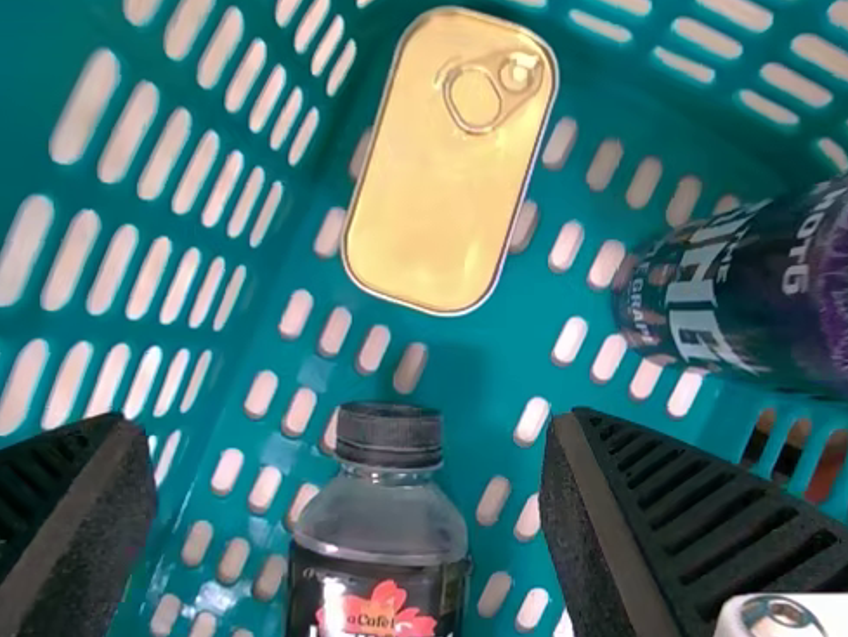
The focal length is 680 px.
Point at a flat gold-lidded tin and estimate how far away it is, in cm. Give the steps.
Position in the image: (451, 158)
Edge pixels: (406, 306), (492, 16)
Apparent size = √((492 − 406)² + (306 − 16)²) = 302 px
True size ≈ 10.2 cm
Depth = focal length × true size ÷ apparent size = 680 × 10.2 ÷ 302 = 23.0 cm
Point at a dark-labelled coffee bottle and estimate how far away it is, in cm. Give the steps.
Position in the image: (373, 632)
Edge pixels: (288, 597), (459, 609)
Apparent size = √((459 − 288)² + (609 − 597)²) = 171 px
True size ≈ 5.9 cm
Depth = focal length × true size ÷ apparent size = 680 × 5.9 ÷ 171 = 23.5 cm
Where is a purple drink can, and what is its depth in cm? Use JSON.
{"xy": [793, 287], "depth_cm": 14.7}
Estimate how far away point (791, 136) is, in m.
0.25
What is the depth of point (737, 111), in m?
0.25
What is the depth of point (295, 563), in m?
0.23
